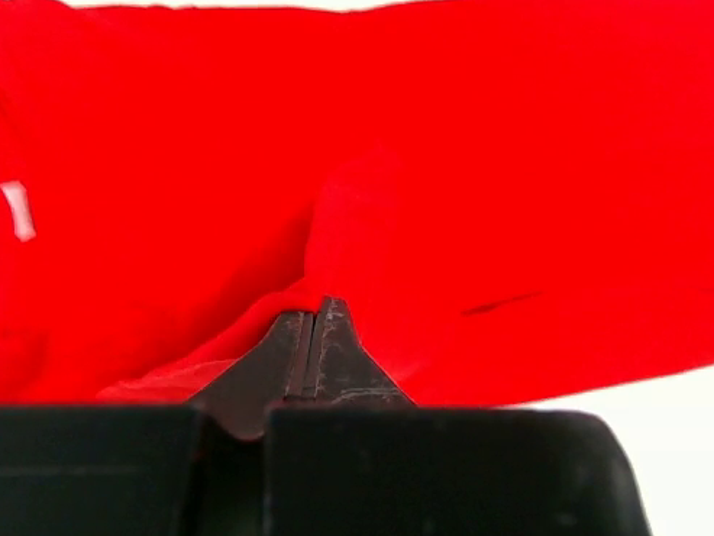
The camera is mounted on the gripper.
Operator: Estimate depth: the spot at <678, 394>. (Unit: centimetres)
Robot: Roughly 40.6 cm.
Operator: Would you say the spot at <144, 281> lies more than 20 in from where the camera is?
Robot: no
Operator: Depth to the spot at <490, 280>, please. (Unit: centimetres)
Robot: The spot at <490, 280> sits about 34.0 cm away.
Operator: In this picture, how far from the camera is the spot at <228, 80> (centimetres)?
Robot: I'd estimate 30.4 cm.
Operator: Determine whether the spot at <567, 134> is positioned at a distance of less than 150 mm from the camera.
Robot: no
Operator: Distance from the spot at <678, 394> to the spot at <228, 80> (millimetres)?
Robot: Roughly 367 mm in a straight line.
